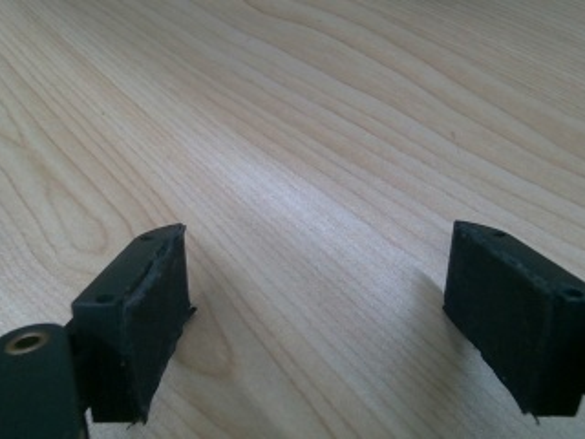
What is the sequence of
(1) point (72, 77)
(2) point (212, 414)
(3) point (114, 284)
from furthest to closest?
(1) point (72, 77) > (2) point (212, 414) > (3) point (114, 284)

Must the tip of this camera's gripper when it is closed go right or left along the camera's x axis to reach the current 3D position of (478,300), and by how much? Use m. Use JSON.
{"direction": "right", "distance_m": 0.031}

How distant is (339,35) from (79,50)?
104 millimetres

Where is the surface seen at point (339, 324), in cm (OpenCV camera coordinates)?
(1.2, 2.7, 10.3)

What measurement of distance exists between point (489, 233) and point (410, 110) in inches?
2.80

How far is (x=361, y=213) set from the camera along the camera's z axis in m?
0.12

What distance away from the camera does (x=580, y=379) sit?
0.213 feet

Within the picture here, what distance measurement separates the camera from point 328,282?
10.9 centimetres

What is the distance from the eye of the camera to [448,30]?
0.17m

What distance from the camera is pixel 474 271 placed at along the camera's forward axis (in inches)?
3.23

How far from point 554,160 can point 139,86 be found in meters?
0.15

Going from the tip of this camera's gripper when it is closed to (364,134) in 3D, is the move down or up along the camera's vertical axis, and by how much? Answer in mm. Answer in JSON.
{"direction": "up", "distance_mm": 35}

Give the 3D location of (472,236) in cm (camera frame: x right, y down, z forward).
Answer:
(3.7, 0.4, 8.3)

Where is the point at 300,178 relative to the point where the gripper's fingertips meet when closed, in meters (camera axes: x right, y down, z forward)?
(-0.004, -0.020, 0.013)

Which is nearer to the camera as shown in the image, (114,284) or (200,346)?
(114,284)

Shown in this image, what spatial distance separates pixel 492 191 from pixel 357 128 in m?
0.05

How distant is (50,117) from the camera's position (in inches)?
5.41

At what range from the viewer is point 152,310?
0.07 metres

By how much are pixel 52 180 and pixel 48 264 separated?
3.0 cm

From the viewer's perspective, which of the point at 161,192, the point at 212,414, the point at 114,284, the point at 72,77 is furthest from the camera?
the point at 72,77

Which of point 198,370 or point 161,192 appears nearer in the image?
point 198,370

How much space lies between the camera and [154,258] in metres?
0.07

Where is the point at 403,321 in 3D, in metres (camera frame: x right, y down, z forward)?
(0.029, 0.026, 0.103)

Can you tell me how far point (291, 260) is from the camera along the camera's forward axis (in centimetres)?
11.2

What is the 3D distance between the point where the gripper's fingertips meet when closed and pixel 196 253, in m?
0.03

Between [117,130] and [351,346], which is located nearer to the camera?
[351,346]
